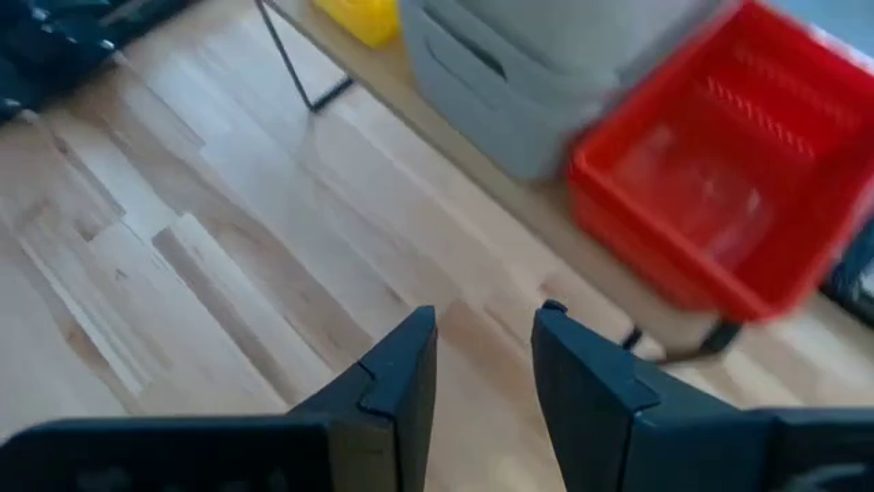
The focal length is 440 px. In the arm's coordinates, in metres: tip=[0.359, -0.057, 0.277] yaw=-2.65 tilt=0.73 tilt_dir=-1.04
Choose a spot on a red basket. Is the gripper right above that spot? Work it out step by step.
Red basket: pixel (710, 192)
Where the gripper would land: (467, 390)
Error right in the image ≈ 0.153 m
Error up in the image ≈ 0.111 m
Image right, in the arm's axes = (cos(yaw), sin(yaw)) = (cos(-2.65), sin(-2.65)) = (-0.882, -0.472)
Image up, in the arm's axes = (-sin(yaw), cos(yaw)) = (0.472, -0.882)
Move = error right × image right + error up × image up = 0.153 × (-0.882, -0.472) + 0.111 × (0.472, -0.882) = (-0.083, -0.170) m
New position = tip + move = (0.359, -0.057) + (-0.083, -0.170) = (0.276, -0.227) m
Distance to move = √((-0.083)² + (-0.170)²) = 0.189 m
Lined up (within 0.02 m)? 0.189 ≥ 0.02, so no
